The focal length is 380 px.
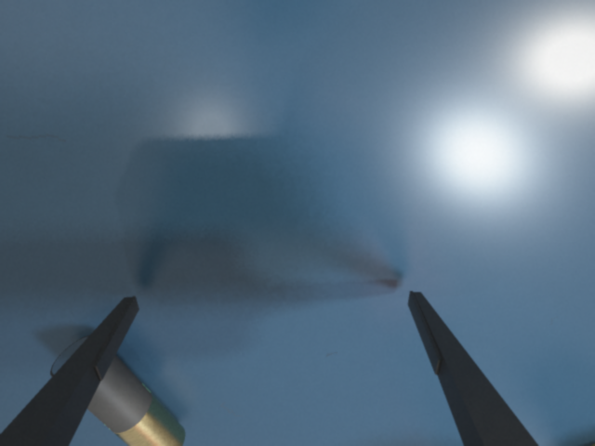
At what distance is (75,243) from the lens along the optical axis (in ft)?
0.459

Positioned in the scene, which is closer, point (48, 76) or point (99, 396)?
point (48, 76)

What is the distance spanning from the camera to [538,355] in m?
0.176

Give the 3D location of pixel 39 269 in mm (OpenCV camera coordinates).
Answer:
(-99, 18, 145)

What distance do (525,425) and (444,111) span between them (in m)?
0.184

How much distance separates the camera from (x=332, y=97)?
11.6cm

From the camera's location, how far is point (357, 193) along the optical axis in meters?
0.132

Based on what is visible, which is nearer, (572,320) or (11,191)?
(11,191)

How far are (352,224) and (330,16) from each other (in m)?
0.068

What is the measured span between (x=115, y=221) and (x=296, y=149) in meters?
0.070

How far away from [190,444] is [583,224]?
0.214m

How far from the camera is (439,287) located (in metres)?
0.154

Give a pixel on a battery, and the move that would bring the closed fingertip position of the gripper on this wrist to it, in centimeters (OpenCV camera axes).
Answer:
[128,406], offset (-6.2, 4.8, 1.4)

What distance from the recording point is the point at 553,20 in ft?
0.351

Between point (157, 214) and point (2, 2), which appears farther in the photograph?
point (157, 214)

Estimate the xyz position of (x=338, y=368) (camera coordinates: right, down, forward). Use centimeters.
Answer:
(1.9, 6.8, 17.7)

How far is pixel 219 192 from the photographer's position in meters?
0.131

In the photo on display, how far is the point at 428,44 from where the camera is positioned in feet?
0.358
